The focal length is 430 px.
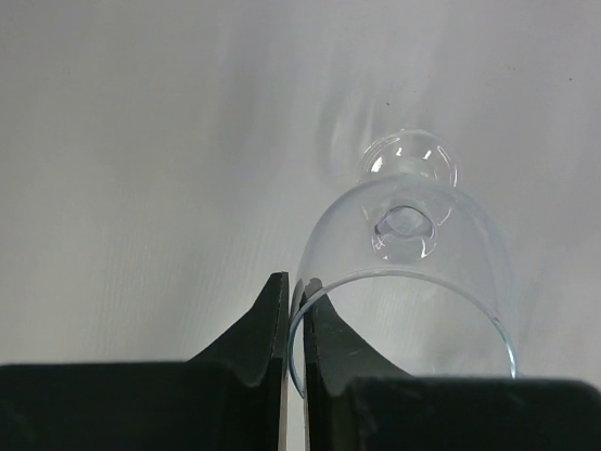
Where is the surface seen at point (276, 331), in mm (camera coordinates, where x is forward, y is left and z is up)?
(96, 6, -24)

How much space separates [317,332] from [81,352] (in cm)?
32.7

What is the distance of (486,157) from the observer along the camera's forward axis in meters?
0.362

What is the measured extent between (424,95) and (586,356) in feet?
0.933

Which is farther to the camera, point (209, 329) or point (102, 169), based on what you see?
point (209, 329)

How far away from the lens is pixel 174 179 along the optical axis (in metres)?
0.340

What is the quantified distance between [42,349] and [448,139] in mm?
382

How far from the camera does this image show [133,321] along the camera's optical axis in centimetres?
35.0

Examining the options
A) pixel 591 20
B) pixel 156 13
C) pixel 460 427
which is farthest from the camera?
pixel 591 20

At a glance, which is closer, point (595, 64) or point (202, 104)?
point (202, 104)

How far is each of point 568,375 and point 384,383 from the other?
454 mm

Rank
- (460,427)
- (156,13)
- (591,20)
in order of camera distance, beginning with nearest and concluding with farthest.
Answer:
(460,427) < (156,13) < (591,20)

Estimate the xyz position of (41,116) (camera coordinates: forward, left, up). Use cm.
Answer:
(32.5, 20.1, 8.5)

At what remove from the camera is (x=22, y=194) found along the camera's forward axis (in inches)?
12.99

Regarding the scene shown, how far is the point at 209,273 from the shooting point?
1.152ft

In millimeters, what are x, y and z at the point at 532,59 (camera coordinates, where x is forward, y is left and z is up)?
(356, -193, 139)

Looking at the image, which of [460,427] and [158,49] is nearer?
[460,427]

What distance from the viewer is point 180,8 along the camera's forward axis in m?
0.326

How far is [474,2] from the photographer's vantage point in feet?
1.137

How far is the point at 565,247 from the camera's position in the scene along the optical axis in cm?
37.8

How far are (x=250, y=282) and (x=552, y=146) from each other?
284 millimetres

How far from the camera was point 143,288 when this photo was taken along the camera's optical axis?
1.140 feet

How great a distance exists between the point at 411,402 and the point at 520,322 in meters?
0.406
